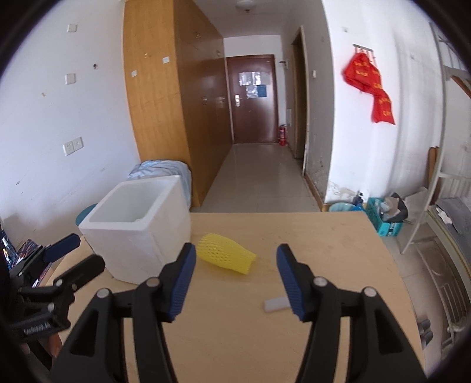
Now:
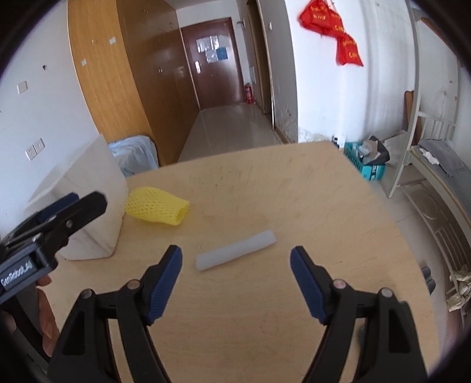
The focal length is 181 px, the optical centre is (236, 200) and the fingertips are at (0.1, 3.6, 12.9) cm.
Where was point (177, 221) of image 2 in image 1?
[248, 271]
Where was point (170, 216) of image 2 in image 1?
[242, 266]
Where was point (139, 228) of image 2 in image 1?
[210, 270]
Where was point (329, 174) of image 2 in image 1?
[360, 244]
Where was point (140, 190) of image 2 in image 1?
[212, 238]
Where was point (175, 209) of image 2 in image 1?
[247, 261]
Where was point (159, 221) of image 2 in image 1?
[230, 269]
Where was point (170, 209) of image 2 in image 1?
[243, 261]
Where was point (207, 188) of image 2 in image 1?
[267, 244]
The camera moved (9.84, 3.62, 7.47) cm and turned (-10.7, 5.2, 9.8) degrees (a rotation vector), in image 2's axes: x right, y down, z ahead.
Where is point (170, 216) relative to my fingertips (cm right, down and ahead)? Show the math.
In image 1: (242, 266)
Lens distortion: too large to triangulate
Depth by eye ≈ 26.5 cm
Right of the camera ≈ -10.2 cm
Down from the camera ≈ 2.5 cm
Offset = (right, down, depth) - fingertips = (-10.2, 2.5, 26.5) - (0.1, 3.6, 12.9) = (-10.3, -1.1, 13.6) cm
Between the fingers? no
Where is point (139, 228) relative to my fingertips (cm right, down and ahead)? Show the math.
In image 1: (210, 270)
Lens distortion: too large to triangulate
Depth by eye ≈ 28.3 cm
Right of the camera ≈ -17.0 cm
Down from the camera ≈ 4.9 cm
Offset = (right, down, depth) - fingertips = (-17.0, 4.9, 28.3) - (0.1, 3.6, 12.9) = (-17.1, 1.3, 15.4) cm
Between the fingers? no
